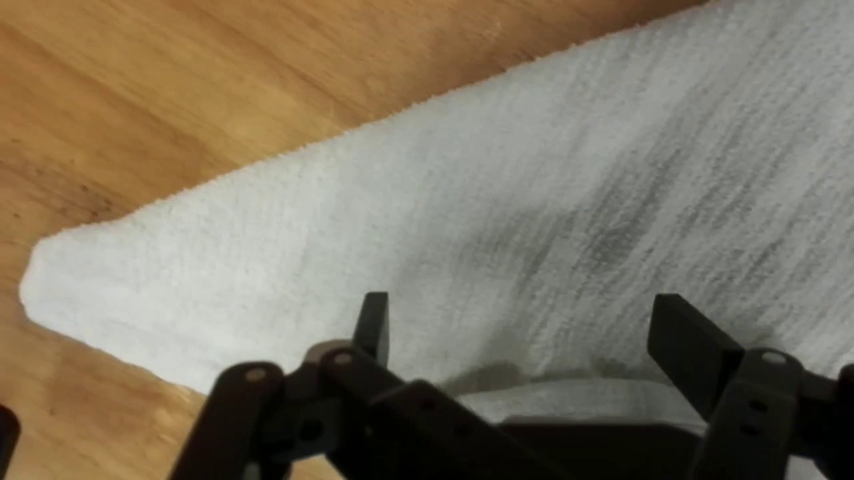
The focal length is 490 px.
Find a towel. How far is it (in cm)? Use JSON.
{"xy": [627, 174], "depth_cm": 18.7}
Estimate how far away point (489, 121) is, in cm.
19.0
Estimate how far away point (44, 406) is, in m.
0.259
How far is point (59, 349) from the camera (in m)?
0.249
